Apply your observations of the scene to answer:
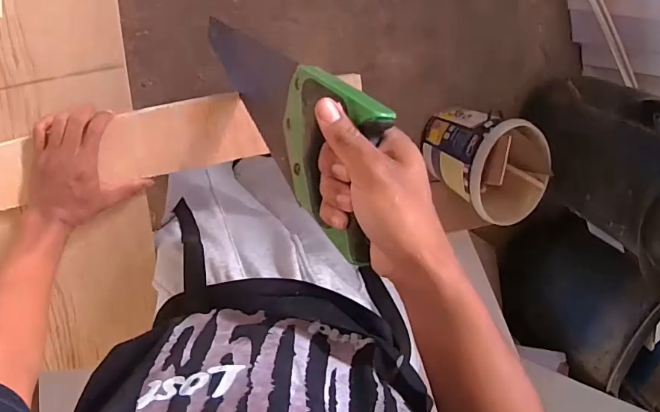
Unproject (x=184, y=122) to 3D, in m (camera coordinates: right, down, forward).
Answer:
(-0.171, -0.101, 0.520)

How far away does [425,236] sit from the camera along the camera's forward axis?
307 mm

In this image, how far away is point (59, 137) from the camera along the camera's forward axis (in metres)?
0.429

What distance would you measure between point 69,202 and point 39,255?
0.270 feet

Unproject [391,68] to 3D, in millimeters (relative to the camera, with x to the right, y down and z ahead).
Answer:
(206, -423, 1395)

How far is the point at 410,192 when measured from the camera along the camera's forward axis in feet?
1.010

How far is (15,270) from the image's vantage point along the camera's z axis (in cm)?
35.0

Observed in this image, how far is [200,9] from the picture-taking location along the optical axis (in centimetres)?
115.1

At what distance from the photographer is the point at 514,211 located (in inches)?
52.95

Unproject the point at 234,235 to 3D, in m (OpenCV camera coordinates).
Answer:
(-0.124, 0.038, 0.590)

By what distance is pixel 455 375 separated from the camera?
13.12 inches

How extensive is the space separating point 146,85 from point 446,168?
94.5 cm

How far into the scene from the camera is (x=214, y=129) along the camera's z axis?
53.9cm

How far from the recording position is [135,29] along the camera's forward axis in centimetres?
118.1
